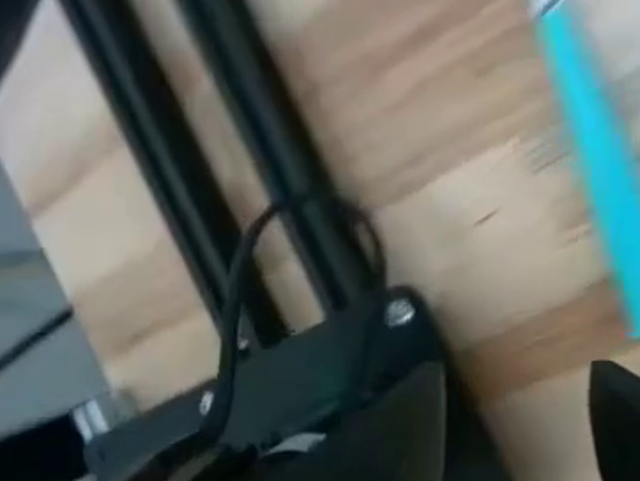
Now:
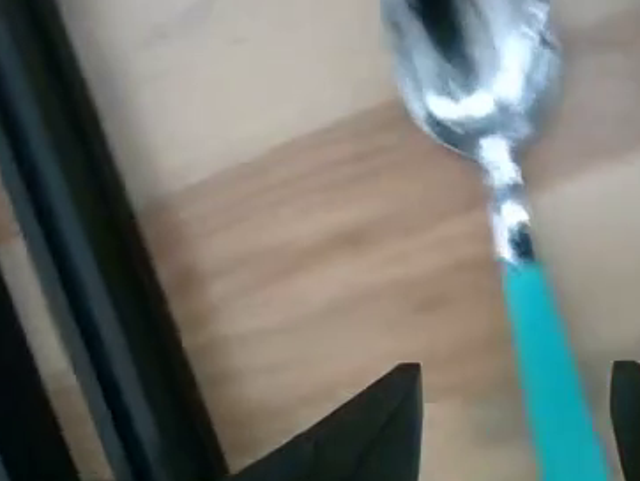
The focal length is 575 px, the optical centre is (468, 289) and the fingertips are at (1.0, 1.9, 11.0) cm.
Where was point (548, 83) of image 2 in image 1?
out of view
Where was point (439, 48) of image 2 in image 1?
out of view
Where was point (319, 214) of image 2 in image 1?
[400, 16]
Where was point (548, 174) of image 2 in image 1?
out of view
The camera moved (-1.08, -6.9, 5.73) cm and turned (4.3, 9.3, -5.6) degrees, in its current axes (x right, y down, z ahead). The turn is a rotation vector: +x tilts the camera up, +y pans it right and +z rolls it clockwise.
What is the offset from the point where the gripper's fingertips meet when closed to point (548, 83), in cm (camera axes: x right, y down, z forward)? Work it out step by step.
In image 1: out of view, so can't triangulate
Estimated depth ~ 13.4 cm
Right of the camera = (x - centre x) * depth / focal length = (548 - 468) * 13.4 / 575 = 1.9 cm
Down from the camera = (y - centre y) * depth / focal length = (83 - 289) * 13.4 / 575 = -4.8 cm
Offset = (right, down, depth) - fingertips = (1.9, -4.8, 13.4) - (1.0, 1.9, 11.0) = (0.9, -6.7, 2.4) cm
Between the fingers? no
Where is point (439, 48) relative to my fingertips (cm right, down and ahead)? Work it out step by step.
In image 1: out of view, so can't triangulate
Estimated depth ~ 13.2 cm
Right of the camera = (x - centre x) * depth / focal length = (439 - 468) * 13.2 / 575 = -0.7 cm
Down from the camera = (y - centre y) * depth / focal length = (48 - 289) * 13.2 / 575 = -5.5 cm
Offset = (right, down, depth) - fingertips = (-0.7, -5.5, 13.2) - (1.0, 1.9, 11.0) = (-1.7, -7.4, 2.2) cm
Between the fingers? no
